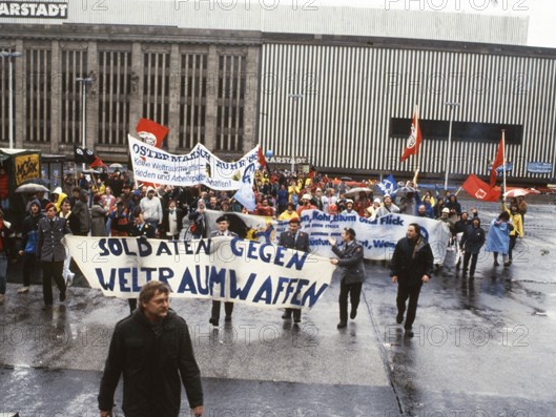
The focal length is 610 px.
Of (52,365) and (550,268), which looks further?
(550,268)

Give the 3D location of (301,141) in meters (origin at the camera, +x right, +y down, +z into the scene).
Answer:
(2.69, -7.84, 71.52)

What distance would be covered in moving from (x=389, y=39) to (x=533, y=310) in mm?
62276

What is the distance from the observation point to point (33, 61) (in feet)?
240

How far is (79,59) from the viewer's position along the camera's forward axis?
72.9 meters

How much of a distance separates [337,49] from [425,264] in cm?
6376

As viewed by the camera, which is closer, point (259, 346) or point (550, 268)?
point (259, 346)

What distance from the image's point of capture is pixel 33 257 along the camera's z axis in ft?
36.7

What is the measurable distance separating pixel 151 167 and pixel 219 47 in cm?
5884

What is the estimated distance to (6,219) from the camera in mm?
15000

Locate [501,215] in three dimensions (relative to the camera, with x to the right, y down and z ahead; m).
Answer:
(5.84, 0.19, 16.00)

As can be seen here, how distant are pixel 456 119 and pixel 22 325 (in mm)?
66826

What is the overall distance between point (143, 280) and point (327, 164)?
6408 centimetres

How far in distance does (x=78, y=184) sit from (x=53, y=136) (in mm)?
52868

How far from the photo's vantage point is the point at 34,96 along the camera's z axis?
2935 inches

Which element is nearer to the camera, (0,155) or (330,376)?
(330,376)

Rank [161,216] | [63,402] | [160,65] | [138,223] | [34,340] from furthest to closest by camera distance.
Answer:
[160,65]
[161,216]
[138,223]
[34,340]
[63,402]

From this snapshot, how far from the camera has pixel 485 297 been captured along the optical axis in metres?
12.2

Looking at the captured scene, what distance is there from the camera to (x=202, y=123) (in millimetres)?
74102

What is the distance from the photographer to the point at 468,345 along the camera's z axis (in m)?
8.90

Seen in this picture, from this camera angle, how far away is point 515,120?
71.0m

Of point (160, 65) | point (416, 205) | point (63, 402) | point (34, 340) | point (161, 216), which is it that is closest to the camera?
point (63, 402)

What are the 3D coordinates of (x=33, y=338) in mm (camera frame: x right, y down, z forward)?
(-3323, 1769, 8300)
